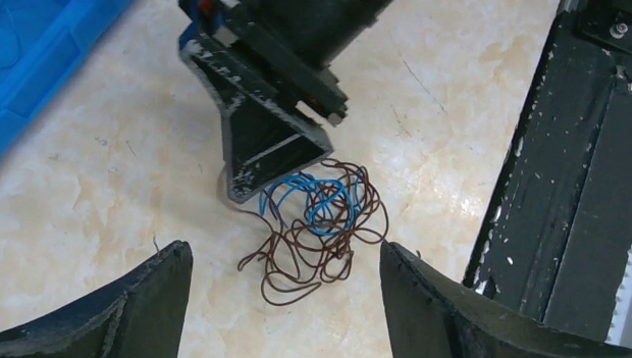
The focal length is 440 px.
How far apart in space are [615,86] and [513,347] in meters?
0.432

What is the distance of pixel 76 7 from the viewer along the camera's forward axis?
30.4cm

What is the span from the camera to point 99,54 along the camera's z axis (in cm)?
35.5

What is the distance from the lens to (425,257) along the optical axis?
36.1 cm

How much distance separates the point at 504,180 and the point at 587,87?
0.119 m

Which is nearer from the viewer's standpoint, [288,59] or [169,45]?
[288,59]

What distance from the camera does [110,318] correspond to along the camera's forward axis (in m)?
0.080

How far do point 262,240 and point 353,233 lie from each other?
73 millimetres

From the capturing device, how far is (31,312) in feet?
1.004

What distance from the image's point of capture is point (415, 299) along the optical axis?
0.360 feet

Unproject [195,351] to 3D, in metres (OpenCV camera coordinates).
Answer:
(-0.091, 0.129, 0.319)

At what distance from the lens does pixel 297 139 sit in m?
0.258

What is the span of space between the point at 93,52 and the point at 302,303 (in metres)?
0.266

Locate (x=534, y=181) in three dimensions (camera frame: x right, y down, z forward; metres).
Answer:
(0.185, 0.002, 0.387)

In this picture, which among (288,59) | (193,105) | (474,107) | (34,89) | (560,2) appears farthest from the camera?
(560,2)

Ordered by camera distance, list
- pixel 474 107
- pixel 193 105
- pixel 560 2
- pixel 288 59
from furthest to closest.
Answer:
1. pixel 560 2
2. pixel 474 107
3. pixel 193 105
4. pixel 288 59

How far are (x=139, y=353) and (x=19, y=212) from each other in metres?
0.295

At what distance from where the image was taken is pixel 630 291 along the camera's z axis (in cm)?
37.5

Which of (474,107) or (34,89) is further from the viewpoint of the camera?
(474,107)

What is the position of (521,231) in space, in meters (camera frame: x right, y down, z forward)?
(0.169, 0.044, 0.376)

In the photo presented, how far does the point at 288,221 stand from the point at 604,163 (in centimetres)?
27.8

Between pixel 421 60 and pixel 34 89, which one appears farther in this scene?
pixel 421 60

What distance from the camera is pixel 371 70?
38.9cm
